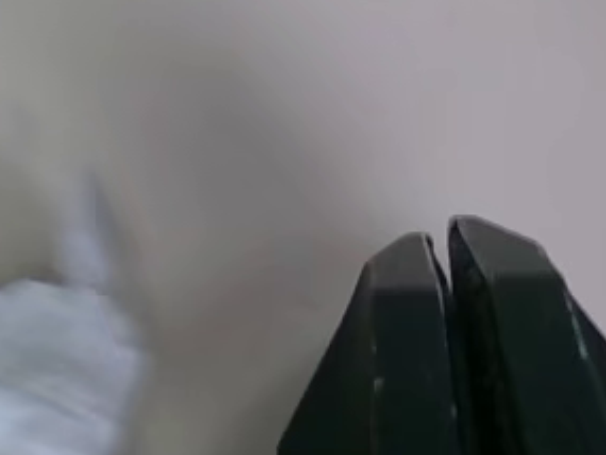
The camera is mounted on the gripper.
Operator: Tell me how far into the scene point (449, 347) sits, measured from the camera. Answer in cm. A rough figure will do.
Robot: 7 centimeters
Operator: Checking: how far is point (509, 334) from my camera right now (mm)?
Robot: 67 millimeters
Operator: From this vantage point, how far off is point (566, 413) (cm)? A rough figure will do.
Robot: 6 centimeters
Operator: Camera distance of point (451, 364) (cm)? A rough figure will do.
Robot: 7 centimeters
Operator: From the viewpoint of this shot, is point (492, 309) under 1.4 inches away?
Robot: no
